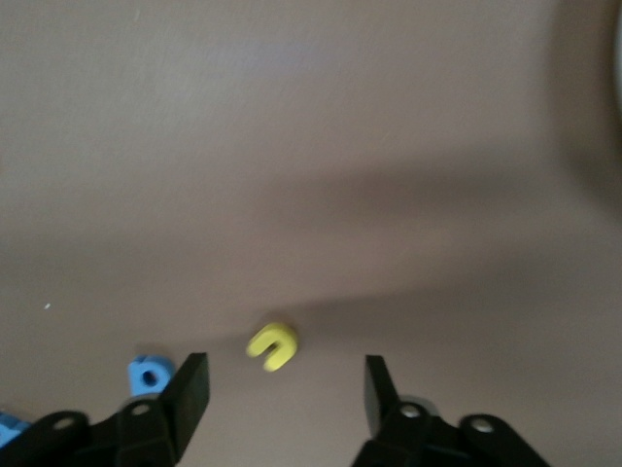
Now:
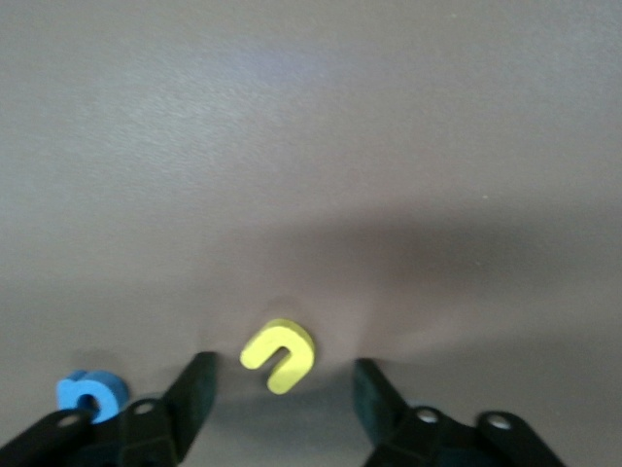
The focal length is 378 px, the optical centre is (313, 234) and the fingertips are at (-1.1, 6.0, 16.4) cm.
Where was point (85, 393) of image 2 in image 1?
[146, 371]
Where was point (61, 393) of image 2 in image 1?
[131, 371]
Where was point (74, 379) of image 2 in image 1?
[139, 361]
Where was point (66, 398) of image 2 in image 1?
[134, 375]
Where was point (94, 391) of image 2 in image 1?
[153, 369]
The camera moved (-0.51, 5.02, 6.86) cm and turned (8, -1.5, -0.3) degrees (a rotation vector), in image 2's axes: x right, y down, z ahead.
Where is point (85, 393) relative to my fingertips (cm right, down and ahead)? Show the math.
Same point in image 1: (146, 371)
Lens distortion: small
With the camera's turn undone = (146, 371) rotated by (-8, 1.5, 0.3) degrees = (147, 431)
Disparity in x = 147 − 85 = 62 px
Pixels from centre = 147 − 313 = -166 px
Depth = (focal length × move right − pixels from centre × move ahead) ÷ disparity = (378 × (-0.51) − (-166) × 6.86) ÷ 62 = (-192.78 − (-1138.76)) ÷ 62 = 945.98 ÷ 62 = 15.3 cm
Right of the camera ≈ -9.4 cm
Down from the camera ≈ 6.5 cm
Offset = (right, down, depth) − fingertips = (-9.4, 6.5, 15.3) − (-1.1, 6.0, 16.4) = (-8.3, 0.5, -1.1) cm
Would the fingertips close on that exact spot? no
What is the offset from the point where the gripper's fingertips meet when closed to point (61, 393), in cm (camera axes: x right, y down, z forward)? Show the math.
Same point in image 1: (131, 371)
Lens distortion: small
With the camera's turn undone = (131, 371) rotated by (-8, 1.5, 0.3) degrees = (131, 431)
Disparity in x = 131 − 61 = 70 px
Pixels from centre = 131 − 313 = -182 px
Depth = (focal length × move right − pixels from centre × move ahead) ÷ disparity = (378 × (-0.51) − (-182) × 6.86) ÷ 70 = (-192.78 − (-1248.52)) ÷ 70 = 1055.74 ÷ 70 = 15.1 cm
Right of the camera = (x − centre x) × depth ÷ focal length = (61 − 313) × 15.1 ÷ 378 = -10.1 cm
Down from the camera = (y − centre y) × depth ÷ focal length = (393 − 234) × 15.1 ÷ 378 = 6.4 cm
Offset = (right, down, depth) − fingertips = (-10.1, 6.4, 15.1) − (-1.1, 6.0, 16.4) = (-9.0, 0.4, -1.3) cm
Would the fingertips close on that exact spot? no
